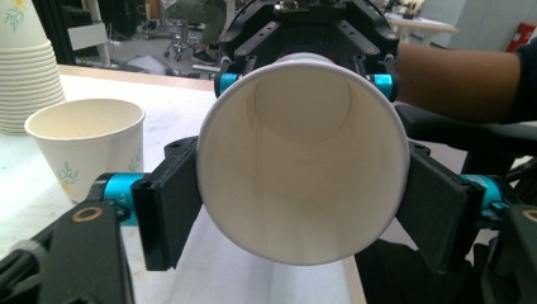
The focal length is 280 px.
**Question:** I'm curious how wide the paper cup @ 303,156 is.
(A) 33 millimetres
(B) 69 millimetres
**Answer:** (B)

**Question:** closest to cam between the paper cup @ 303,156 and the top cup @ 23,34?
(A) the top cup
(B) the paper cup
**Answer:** (B)

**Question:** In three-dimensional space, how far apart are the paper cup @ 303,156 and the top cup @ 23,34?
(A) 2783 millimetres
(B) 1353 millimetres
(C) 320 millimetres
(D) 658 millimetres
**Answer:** (C)

